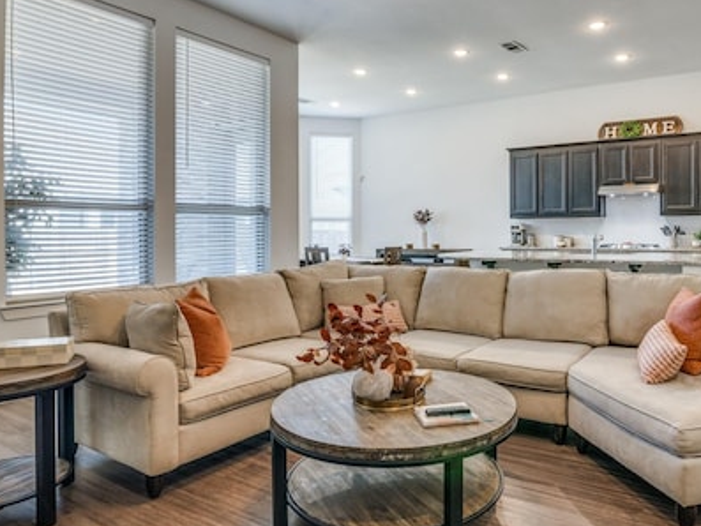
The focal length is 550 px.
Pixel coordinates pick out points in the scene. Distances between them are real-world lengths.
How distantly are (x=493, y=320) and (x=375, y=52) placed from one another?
3.65 m

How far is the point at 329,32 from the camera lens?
5419mm

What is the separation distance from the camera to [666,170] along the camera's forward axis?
635cm

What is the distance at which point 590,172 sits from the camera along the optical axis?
695 centimetres

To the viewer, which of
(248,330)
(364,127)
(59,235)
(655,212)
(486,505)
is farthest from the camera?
(364,127)

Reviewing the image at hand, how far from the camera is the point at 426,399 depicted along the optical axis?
2.32m

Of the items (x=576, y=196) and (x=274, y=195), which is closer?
(x=274, y=195)

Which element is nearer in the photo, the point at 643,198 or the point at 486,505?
the point at 486,505

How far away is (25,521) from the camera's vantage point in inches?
98.4

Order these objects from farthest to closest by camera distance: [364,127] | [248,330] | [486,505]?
[364,127], [248,330], [486,505]

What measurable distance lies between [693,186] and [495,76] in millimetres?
2830

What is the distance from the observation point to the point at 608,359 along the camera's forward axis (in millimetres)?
2883

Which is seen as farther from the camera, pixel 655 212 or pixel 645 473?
pixel 655 212

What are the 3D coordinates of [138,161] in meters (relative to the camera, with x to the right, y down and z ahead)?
(-1.70, -0.84, 4.74)

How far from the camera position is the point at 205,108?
5.21 metres

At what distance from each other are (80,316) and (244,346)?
0.94 metres

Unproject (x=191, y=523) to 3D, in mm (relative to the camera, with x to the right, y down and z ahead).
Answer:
(-619, 1042, 2396)

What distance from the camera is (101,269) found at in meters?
4.57

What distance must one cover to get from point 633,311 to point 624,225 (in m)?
4.45

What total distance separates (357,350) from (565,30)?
4.44 meters

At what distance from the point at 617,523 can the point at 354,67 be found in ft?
19.0

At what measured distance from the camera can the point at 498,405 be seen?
223 centimetres

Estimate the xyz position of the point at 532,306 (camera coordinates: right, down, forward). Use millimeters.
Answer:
(1207, 284, 3510)
